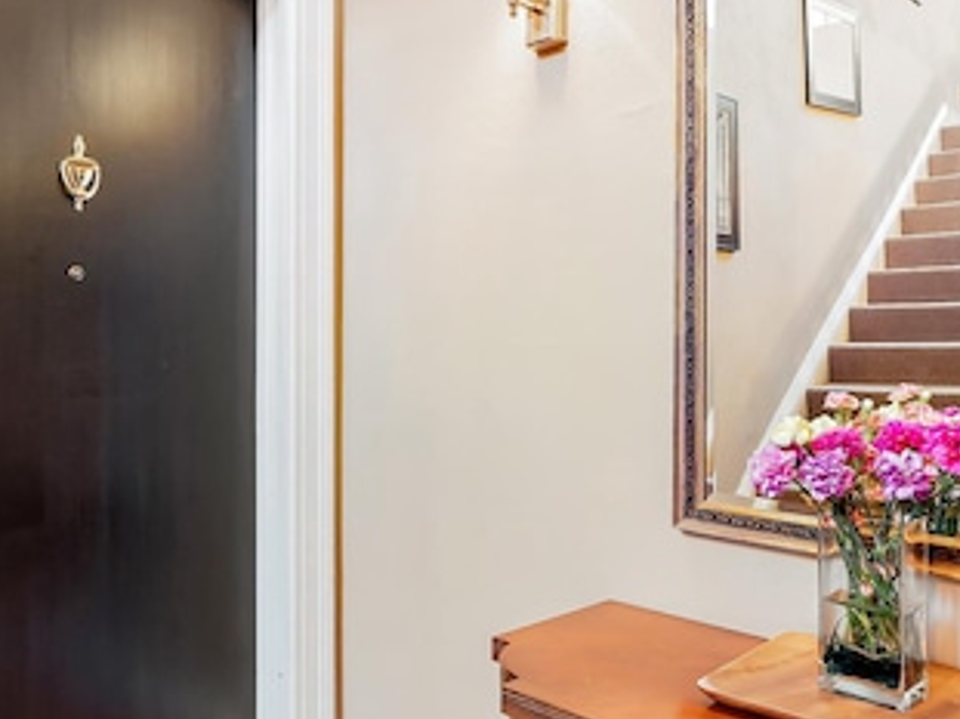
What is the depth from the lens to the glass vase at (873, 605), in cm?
105.8
